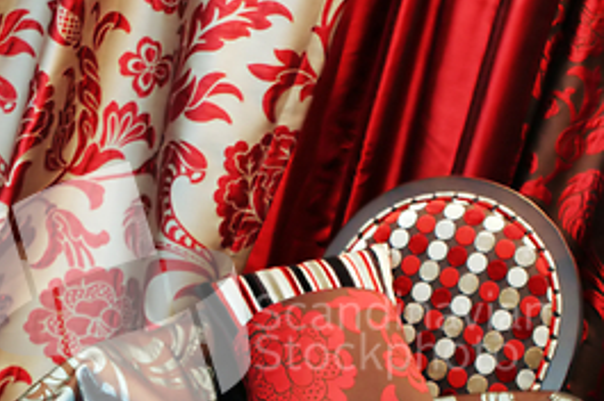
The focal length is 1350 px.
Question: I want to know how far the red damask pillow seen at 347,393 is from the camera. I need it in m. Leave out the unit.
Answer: 2.40

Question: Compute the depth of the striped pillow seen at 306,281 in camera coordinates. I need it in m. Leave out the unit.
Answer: 2.64

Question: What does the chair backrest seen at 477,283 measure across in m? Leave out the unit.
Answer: 0.52

